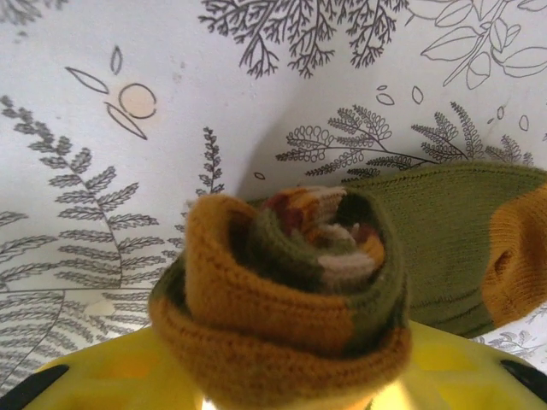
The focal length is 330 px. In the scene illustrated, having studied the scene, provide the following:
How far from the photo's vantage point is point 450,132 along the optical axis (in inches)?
4.02

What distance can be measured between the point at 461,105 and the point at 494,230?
4.6 centimetres

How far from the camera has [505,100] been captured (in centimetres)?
10.3

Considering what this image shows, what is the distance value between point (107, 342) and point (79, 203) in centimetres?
3.2

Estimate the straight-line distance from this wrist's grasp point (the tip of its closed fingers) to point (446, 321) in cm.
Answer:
7.3

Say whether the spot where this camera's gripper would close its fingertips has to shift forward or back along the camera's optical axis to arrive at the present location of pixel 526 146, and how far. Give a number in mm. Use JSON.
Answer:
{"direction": "forward", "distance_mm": 23}

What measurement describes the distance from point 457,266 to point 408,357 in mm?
62

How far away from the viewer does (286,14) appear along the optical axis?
0.072 metres

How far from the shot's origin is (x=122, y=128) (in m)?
0.072

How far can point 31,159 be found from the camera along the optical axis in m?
0.069

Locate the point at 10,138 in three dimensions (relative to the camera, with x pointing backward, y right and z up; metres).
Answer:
(-0.066, -0.053, 0.013)

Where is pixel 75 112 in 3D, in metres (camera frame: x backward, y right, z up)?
(-0.067, -0.041, 0.019)

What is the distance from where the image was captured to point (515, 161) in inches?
4.65

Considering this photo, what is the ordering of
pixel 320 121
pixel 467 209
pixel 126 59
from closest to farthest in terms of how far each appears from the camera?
pixel 126 59 < pixel 320 121 < pixel 467 209

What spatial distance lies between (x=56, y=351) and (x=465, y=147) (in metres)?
0.138

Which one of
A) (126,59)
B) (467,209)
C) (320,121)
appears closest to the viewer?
(126,59)

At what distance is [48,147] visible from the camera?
69 millimetres

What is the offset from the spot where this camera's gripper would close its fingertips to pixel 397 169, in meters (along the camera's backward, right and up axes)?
(-0.009, 0.035, 0.045)

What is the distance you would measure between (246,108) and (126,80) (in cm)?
2.6

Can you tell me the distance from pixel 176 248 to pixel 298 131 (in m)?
0.045

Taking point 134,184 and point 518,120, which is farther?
point 518,120

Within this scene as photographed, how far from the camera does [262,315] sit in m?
0.057

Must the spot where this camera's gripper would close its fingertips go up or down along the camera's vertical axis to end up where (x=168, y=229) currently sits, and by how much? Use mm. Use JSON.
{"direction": "up", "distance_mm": 28}

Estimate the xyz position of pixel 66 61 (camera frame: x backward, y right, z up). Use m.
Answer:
(-0.063, -0.040, 0.028)

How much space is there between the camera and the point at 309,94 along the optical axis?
82 mm

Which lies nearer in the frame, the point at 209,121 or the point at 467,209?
the point at 209,121

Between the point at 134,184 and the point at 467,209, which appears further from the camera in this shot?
the point at 467,209
